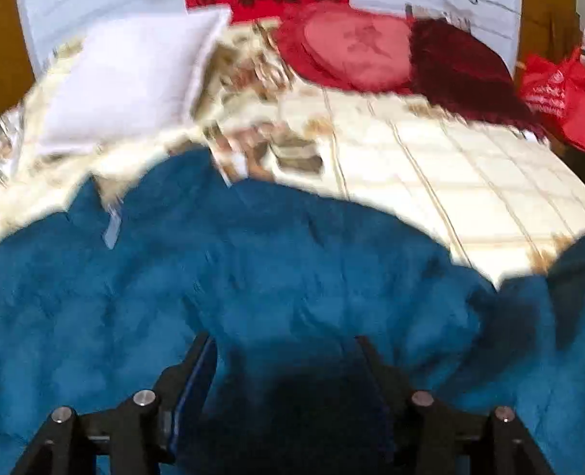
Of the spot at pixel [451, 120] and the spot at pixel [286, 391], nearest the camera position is the spot at pixel [286, 391].
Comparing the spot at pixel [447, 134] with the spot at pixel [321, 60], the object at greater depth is the spot at pixel [321, 60].
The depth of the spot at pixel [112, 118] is 480 millimeters.
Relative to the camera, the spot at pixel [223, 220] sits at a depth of 221 millimeters.
